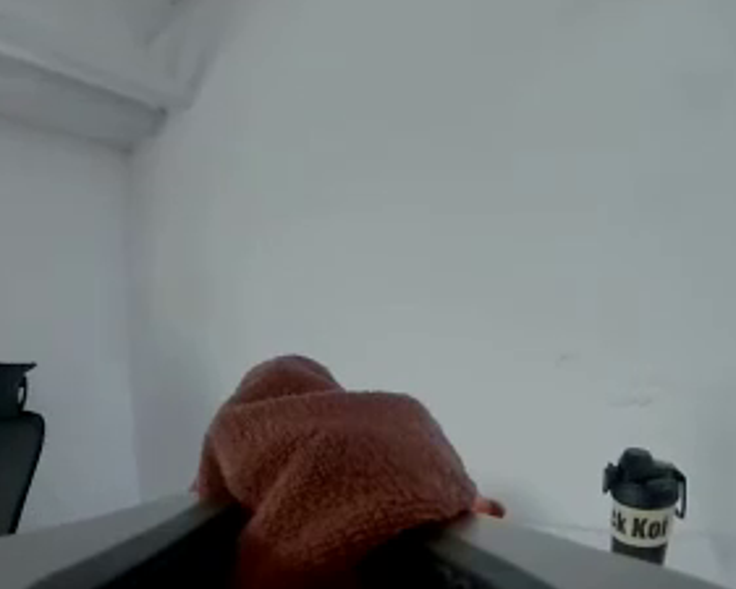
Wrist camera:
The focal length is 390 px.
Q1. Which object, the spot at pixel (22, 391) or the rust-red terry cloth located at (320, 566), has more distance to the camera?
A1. the spot at pixel (22, 391)

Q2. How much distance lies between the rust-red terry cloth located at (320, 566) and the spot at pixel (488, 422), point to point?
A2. approximately 72.3 centimetres

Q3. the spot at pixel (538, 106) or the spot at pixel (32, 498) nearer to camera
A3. the spot at pixel (538, 106)

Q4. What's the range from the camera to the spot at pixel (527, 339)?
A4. approximately 69.9 centimetres

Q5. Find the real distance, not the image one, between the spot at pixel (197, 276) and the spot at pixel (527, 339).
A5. approximately 100.9 centimetres

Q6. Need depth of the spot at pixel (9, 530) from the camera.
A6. approximately 66.1 centimetres

